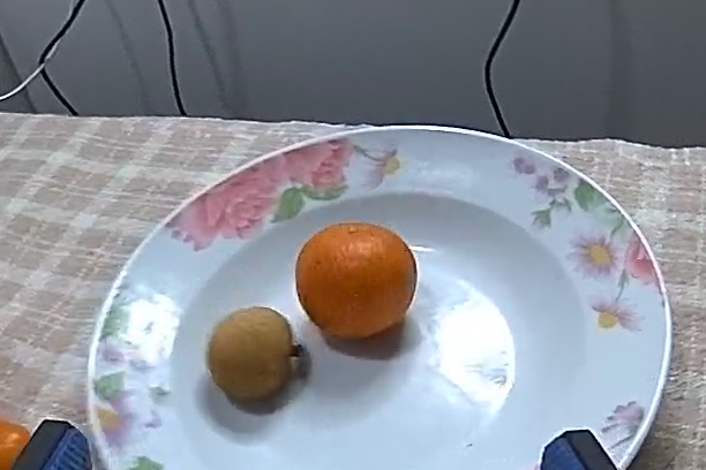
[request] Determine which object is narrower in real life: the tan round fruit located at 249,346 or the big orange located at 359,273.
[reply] the tan round fruit
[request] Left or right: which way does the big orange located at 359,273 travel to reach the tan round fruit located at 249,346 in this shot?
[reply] left
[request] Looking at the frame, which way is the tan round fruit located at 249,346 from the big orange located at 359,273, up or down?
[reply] down
